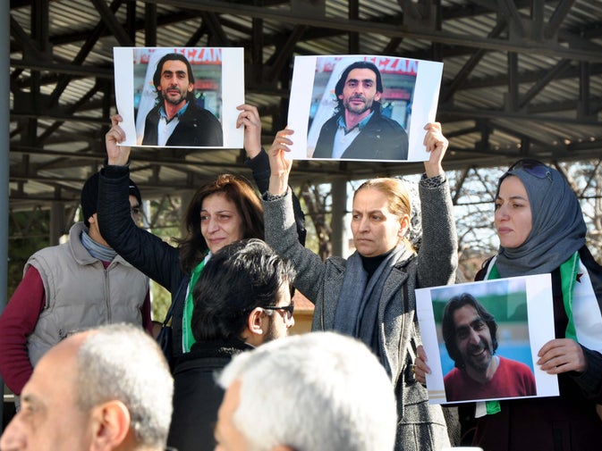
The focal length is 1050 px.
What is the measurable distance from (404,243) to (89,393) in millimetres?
1763

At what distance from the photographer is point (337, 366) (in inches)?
64.5

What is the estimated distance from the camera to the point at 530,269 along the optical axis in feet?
10.4

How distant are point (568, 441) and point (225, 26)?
33.5ft

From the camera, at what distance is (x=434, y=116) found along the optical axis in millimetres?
3690

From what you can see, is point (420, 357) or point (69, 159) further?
point (69, 159)

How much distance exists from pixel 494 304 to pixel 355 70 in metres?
1.04

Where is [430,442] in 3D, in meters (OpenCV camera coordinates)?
(0.40, 0.67, 3.25)

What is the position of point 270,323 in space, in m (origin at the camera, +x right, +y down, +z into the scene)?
(-0.08, 0.26, 2.75)

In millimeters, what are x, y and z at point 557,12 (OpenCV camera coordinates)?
(2381, -1983, 9735)

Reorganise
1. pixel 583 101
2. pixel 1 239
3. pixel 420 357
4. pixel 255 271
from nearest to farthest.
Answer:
1. pixel 255 271
2. pixel 420 357
3. pixel 1 239
4. pixel 583 101

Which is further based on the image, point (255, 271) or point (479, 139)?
point (479, 139)

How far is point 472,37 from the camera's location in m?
9.86

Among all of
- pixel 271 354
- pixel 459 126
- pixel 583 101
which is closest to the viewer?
pixel 271 354

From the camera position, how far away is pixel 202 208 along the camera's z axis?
12.4 feet

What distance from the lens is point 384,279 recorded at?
335cm

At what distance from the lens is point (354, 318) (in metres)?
3.31

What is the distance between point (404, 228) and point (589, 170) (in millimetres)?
15867

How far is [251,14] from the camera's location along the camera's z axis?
910 centimetres

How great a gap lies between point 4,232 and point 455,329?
8.95ft

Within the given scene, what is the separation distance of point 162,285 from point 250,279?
4.58 ft

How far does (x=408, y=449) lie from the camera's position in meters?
3.22

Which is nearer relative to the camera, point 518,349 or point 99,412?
point 99,412
